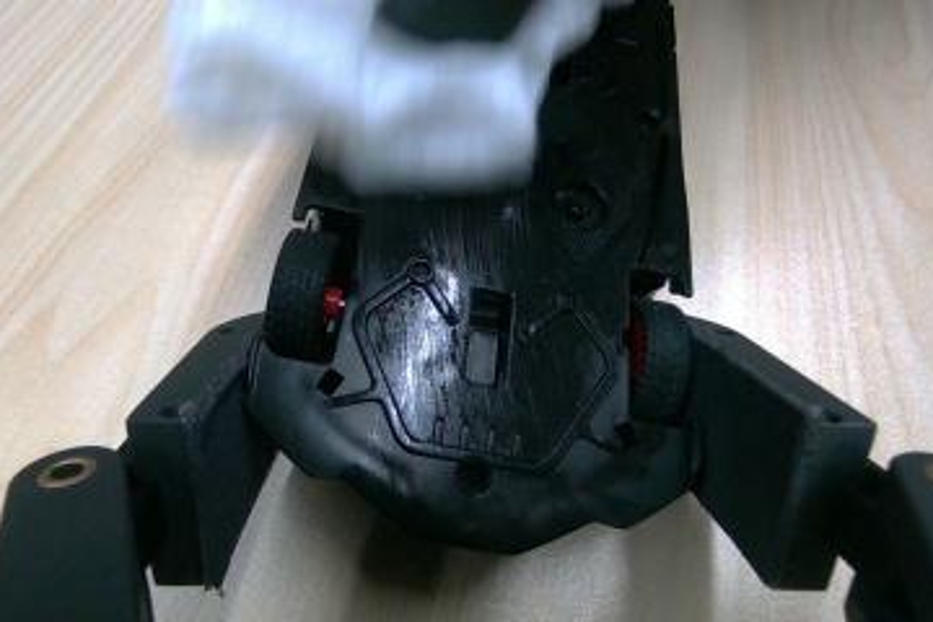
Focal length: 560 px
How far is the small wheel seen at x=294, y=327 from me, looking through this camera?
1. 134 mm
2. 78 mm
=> 2
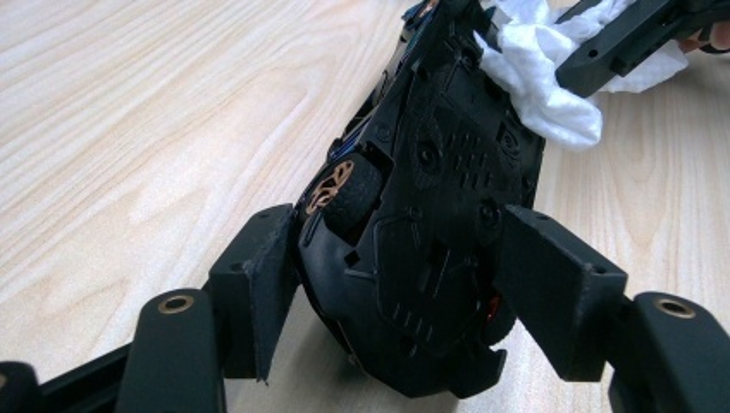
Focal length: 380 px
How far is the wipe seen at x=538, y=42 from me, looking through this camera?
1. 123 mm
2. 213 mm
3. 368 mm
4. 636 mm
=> 1
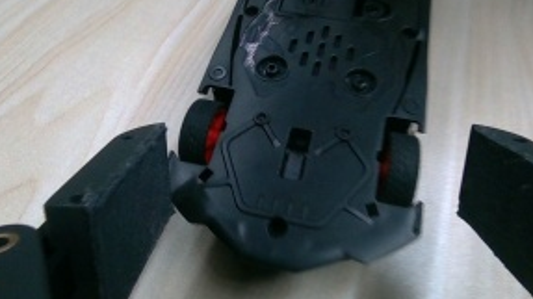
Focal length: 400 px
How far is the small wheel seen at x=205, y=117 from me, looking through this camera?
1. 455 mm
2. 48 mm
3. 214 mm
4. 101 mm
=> 4
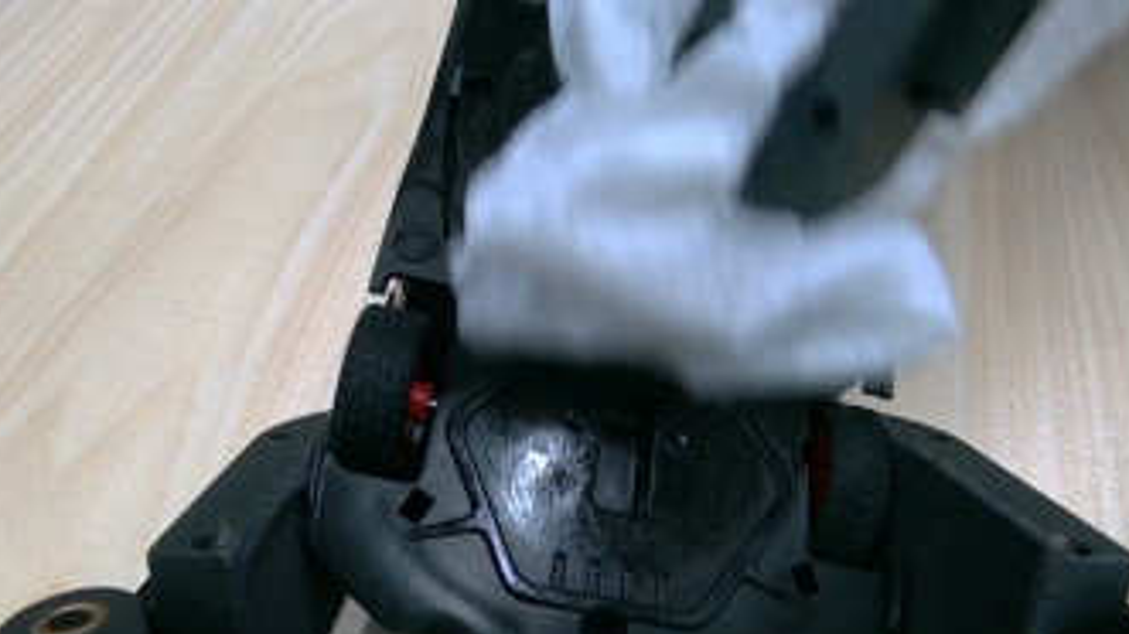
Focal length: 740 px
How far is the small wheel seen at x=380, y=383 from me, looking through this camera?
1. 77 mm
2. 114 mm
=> 1
